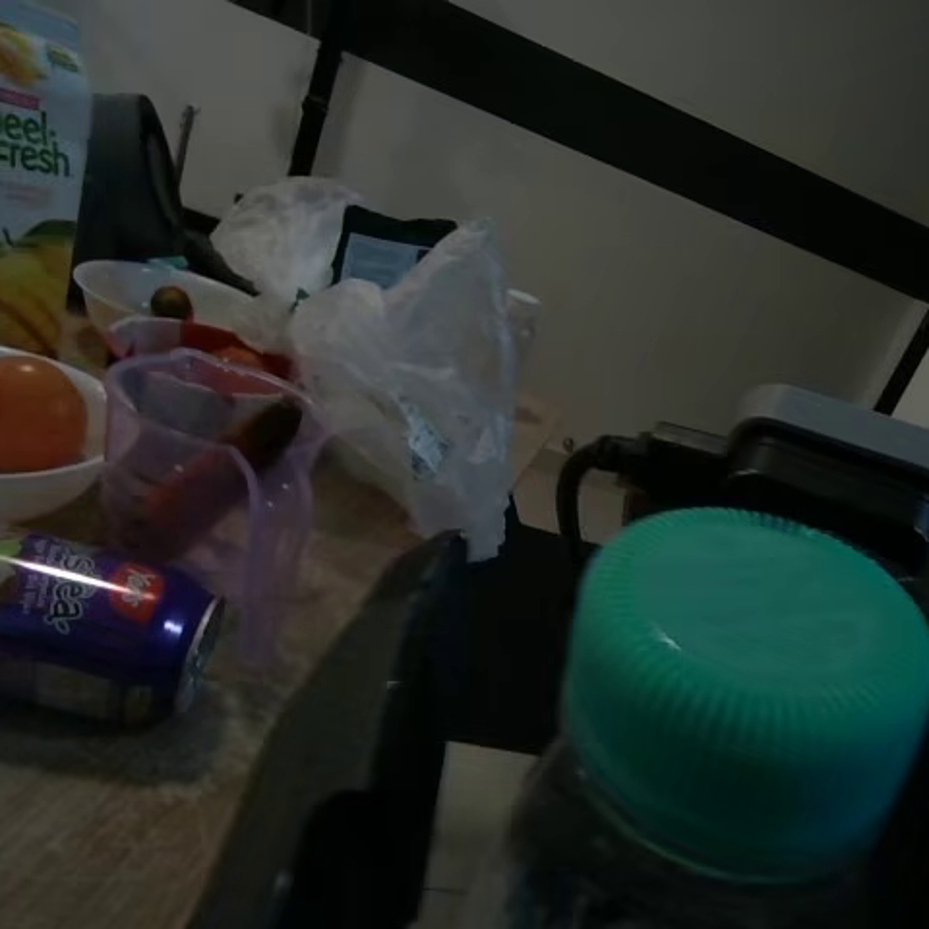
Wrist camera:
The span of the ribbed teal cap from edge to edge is three centimetres.
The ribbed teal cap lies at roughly six centimetres from the camera.
